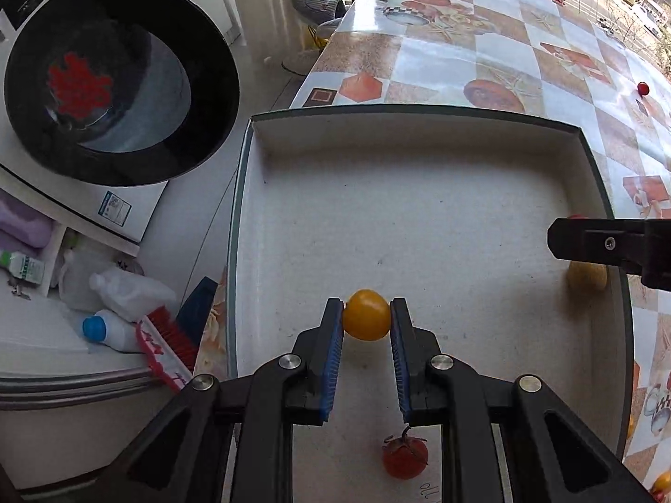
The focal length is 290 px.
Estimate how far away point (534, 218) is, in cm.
15.9
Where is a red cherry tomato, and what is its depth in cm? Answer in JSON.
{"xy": [404, 454], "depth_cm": 10.1}
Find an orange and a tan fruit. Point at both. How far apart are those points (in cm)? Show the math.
Orange: at (365, 313), depth ≈ 11.3 cm
Tan fruit: at (583, 277), depth ≈ 13.0 cm
Difference across the image ≈ 12.5 cm
Depth difference = 13.0 − 11.3 = 1.7 cm
Straight-line distance = √(difference across the image² + depth difference²) = √(12.5² + 1.7²) = 12.6 cm
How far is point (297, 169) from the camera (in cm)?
16.5
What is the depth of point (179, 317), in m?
0.58
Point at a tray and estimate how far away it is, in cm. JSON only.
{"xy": [430, 205], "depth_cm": 15.9}
